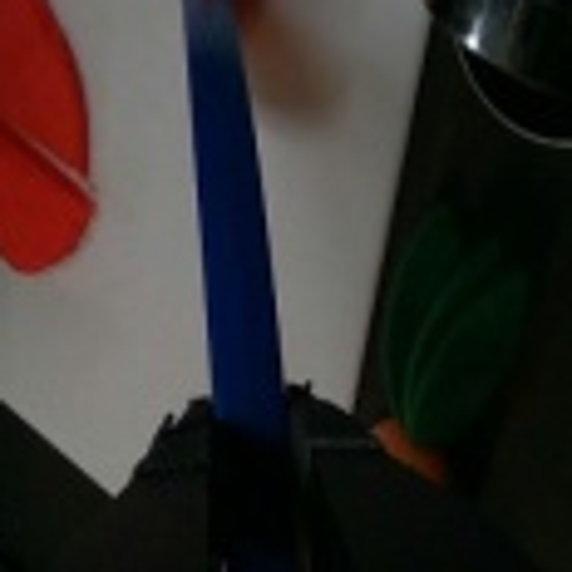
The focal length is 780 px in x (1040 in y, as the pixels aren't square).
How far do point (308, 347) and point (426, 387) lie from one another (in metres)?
0.068

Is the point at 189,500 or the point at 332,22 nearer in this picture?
the point at 189,500

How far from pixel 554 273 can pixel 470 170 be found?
32 mm

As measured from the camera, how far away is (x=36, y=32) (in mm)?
303

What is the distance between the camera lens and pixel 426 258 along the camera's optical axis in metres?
0.231

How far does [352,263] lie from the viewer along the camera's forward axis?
26.1 centimetres

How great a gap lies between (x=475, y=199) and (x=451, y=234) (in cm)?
1.0

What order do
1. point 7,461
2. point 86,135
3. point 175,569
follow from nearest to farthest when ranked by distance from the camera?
1. point 175,569
2. point 86,135
3. point 7,461

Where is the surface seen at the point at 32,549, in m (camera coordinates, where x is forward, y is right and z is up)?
(0.437, -0.148, -0.116)

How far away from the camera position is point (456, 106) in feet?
0.751

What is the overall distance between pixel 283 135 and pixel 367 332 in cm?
5.7

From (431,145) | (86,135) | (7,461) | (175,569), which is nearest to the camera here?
(175,569)

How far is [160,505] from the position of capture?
0.098 metres

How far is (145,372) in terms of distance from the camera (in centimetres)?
33.2

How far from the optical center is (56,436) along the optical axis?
0.385 m

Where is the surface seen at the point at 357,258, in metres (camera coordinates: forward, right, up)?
(0.259, 0.023, 0.006)

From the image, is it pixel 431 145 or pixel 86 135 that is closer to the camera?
pixel 431 145

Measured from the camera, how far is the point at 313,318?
0.275 m

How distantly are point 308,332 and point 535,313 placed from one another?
0.261 feet

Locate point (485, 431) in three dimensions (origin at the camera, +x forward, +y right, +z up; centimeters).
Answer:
(25.2, 6.3, -3.5)

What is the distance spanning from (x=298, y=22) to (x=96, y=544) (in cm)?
18.1

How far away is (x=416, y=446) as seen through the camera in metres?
0.232
